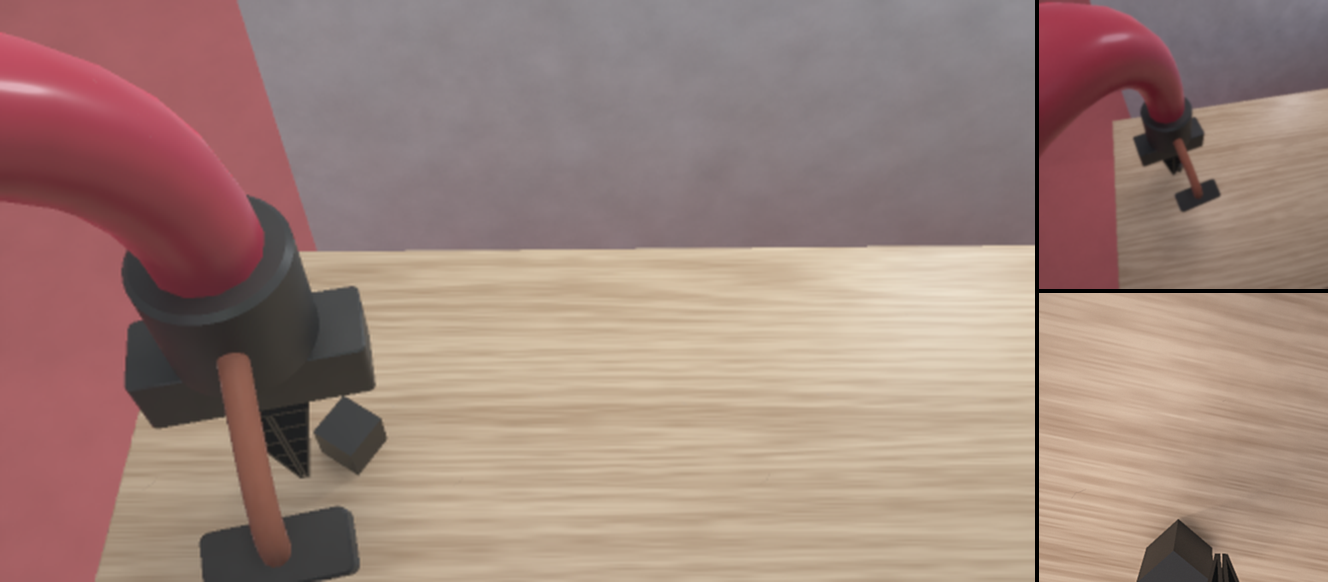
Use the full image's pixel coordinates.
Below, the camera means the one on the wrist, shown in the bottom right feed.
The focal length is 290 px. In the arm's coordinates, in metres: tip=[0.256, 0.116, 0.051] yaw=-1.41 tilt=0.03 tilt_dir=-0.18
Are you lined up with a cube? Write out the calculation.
Cube: pixel (1176, 564)
Where the gripper would land: (1215, 498)
Gap right in the picture ~ -0.024 m
Gap up in the picture ~ -0.025 m
Picture right, in the arm's axes = (cos(yaw), sin(yaw)) = (cos(-1.41), sin(-1.41)) = (0.160, -0.987)
Picture up, in the arm's axes = (-sin(yaw), cos(yaw)) = (0.987, 0.160)
Move = gap right * picture right + gap up * picture up = -0.024 * (0.160, -0.987) + (-0.025) * (0.987, 0.160) = (-0.029, 0.020) m
Goal = tip + move = (0.256, 0.116) + (-0.029, 0.020) = (0.227, 0.136) m
Distance to move = sqrt((-0.029)**2 + 0.020**2) = 0.035 m
Lined up (within 0.02 m)? 0.035 >= 0.02, so no
